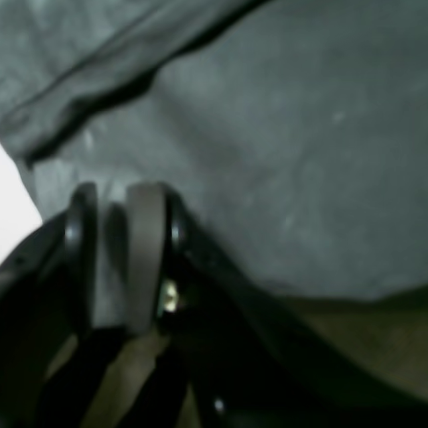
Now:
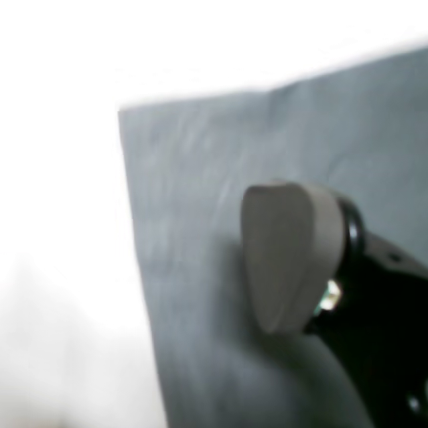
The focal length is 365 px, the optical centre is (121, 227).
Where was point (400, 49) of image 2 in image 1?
out of view
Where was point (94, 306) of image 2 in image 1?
out of view
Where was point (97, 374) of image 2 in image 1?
out of view
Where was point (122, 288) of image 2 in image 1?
out of view
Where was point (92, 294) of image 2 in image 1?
out of view
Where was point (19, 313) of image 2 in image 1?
out of view
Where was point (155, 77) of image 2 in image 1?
out of view
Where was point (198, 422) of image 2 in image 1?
out of view
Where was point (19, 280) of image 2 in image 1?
out of view
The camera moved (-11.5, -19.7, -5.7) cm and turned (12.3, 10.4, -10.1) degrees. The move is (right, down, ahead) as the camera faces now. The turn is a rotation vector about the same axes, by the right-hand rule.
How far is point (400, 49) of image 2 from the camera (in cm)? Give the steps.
In image 1: out of view, so can't triangulate
Depth by eye: about 13.7 cm
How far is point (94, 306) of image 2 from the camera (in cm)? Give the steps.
In image 1: out of view, so can't triangulate
Depth by eye: about 20.1 cm
